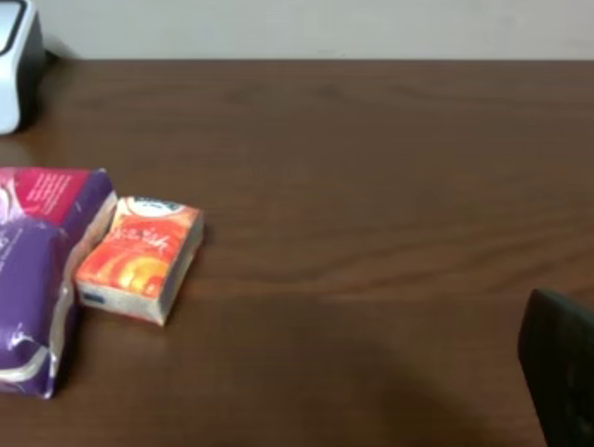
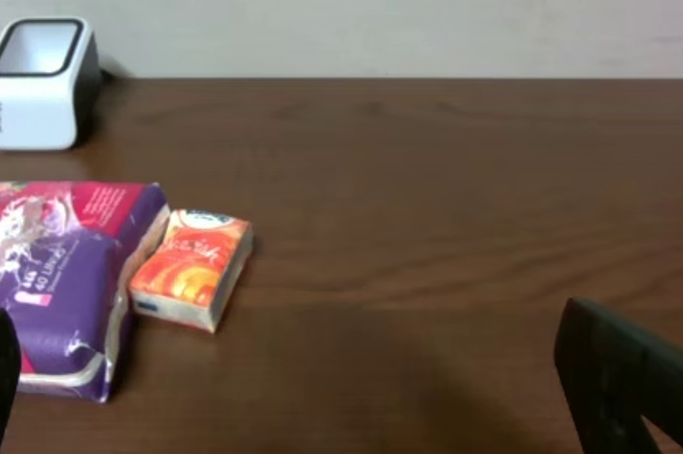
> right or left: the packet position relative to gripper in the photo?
left
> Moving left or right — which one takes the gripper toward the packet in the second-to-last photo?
left
